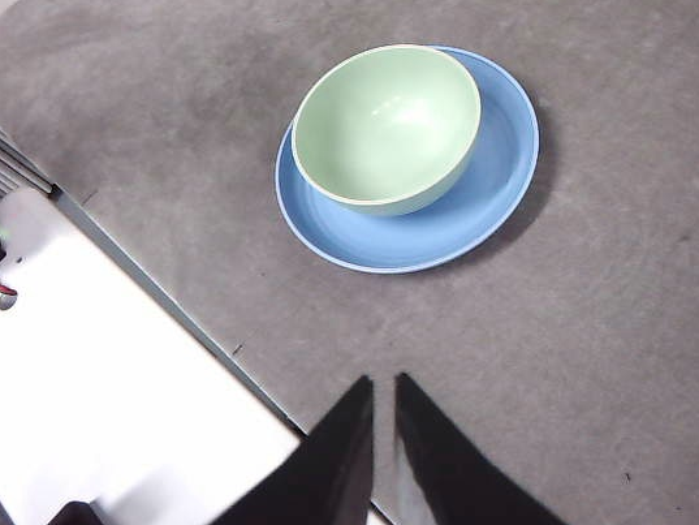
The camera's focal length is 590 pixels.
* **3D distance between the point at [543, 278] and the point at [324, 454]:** 0.322 m.
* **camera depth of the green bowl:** 0.457 m.
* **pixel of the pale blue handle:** Not in view.
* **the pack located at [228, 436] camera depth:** Not in view.
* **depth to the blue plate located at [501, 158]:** 0.423 m.
